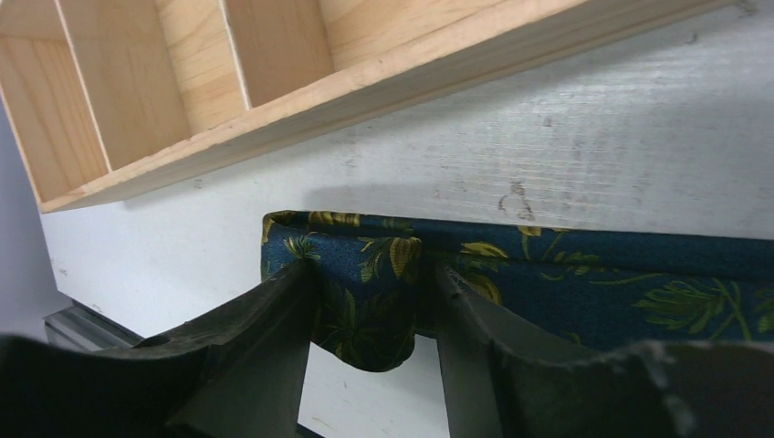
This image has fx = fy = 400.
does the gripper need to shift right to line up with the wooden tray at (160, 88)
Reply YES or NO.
NO
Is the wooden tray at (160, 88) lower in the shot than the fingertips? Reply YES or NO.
NO
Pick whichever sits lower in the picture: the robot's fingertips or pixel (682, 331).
pixel (682, 331)
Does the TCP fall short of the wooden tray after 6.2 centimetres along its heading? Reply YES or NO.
YES
